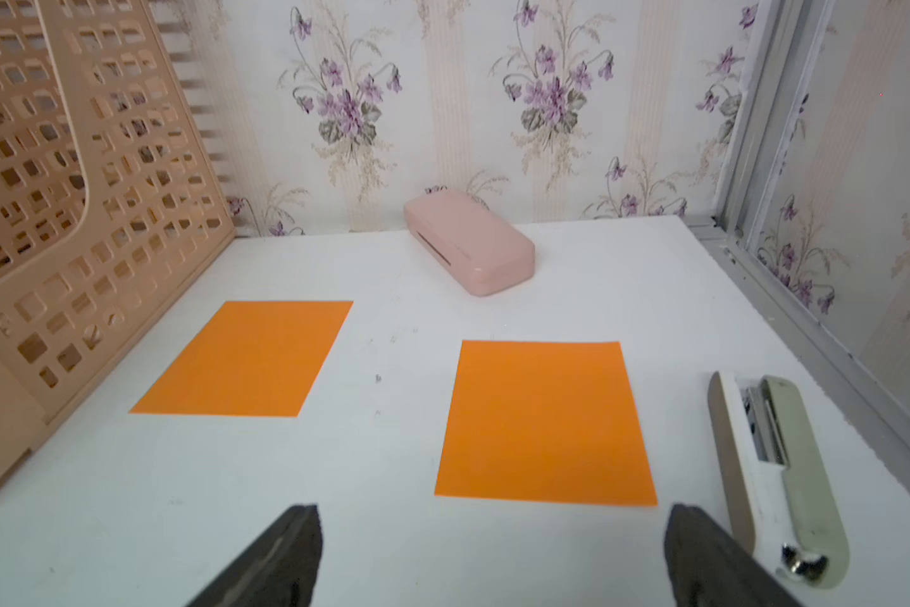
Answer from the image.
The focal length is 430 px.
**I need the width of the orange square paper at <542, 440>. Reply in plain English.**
The real width of the orange square paper at <542, 440> is roughly 11.8 cm.

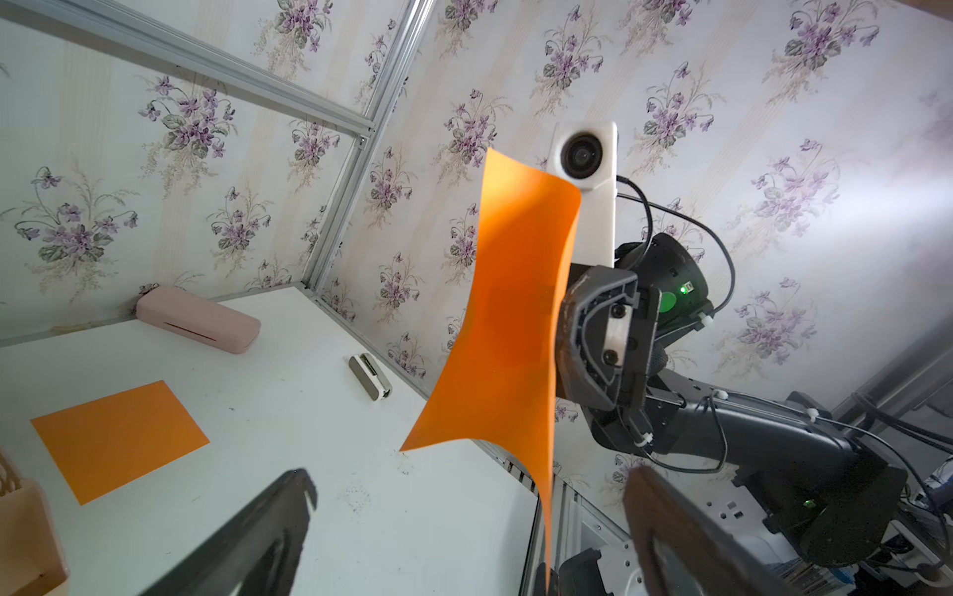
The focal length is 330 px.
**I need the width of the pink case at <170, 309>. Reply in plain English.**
The real width of the pink case at <170, 309> is roughly 6.8 cm.

